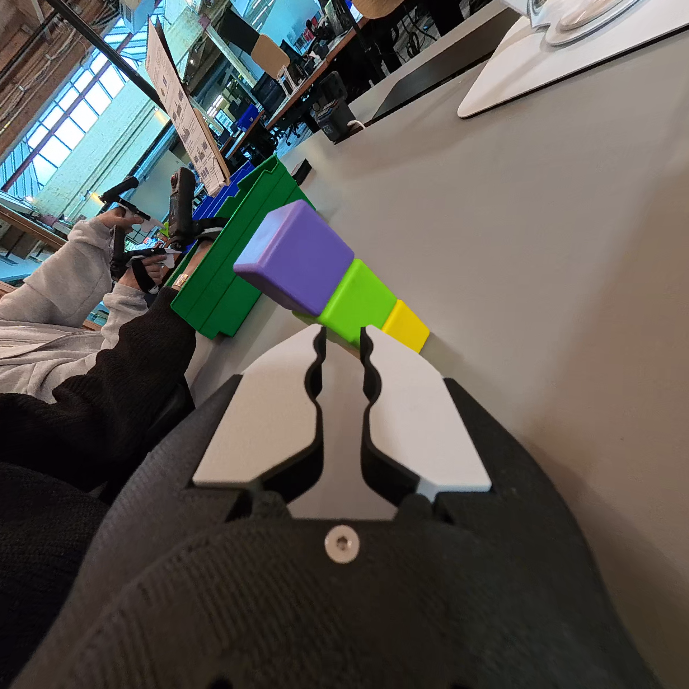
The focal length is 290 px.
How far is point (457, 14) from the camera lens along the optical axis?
5.530ft

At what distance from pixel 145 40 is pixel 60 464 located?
757.9 centimetres

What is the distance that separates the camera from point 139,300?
1.936ft

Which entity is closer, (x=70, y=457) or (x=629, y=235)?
(x=629, y=235)

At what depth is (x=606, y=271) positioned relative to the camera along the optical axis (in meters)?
0.15

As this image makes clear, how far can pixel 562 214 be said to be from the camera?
18.5cm

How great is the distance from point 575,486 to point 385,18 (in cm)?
226.5

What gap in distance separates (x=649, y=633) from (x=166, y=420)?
0.47 m

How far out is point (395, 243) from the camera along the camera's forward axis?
295mm

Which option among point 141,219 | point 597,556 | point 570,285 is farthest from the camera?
point 141,219

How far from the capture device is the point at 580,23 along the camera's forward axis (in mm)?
250

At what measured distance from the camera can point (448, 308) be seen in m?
0.21

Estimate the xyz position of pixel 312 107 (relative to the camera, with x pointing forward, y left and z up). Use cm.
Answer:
(258.0, 28.7, 211.5)

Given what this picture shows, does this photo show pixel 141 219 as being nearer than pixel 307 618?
No

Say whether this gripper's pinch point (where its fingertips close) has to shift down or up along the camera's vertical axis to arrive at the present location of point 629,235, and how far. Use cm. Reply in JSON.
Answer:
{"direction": "up", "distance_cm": 5.0}

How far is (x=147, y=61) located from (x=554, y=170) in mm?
1459

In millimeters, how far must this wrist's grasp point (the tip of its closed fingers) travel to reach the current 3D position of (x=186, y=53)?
7424

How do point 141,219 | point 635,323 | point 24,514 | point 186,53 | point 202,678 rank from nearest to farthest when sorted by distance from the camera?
point 202,678 → point 635,323 → point 24,514 → point 141,219 → point 186,53

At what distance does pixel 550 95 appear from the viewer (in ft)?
0.81

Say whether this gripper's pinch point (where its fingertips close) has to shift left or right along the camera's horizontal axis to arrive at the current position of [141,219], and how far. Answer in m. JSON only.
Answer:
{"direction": "left", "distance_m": 0.460}

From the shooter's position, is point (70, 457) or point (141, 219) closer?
point (70, 457)

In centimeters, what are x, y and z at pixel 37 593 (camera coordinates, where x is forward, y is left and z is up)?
(19.9, 21.1, -17.1)

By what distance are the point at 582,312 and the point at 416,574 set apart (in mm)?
161

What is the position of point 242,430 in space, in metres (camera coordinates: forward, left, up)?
(0.076, 0.027, -0.023)

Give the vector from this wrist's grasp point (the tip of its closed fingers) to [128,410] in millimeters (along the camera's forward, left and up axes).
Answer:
(228, 279, -92)

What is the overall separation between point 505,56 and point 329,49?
92.62 inches

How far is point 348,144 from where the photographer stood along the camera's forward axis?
0.57m
